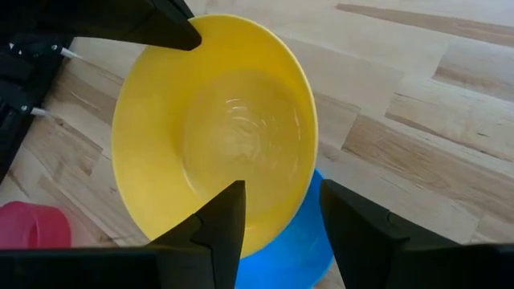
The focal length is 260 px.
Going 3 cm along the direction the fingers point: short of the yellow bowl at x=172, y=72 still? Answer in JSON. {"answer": true}
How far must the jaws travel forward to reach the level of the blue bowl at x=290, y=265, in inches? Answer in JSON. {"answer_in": 3.6}
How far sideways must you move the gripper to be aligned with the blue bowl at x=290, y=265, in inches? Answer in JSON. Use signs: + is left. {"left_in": -0.6}
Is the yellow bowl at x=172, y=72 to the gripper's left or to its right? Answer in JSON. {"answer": "left"}
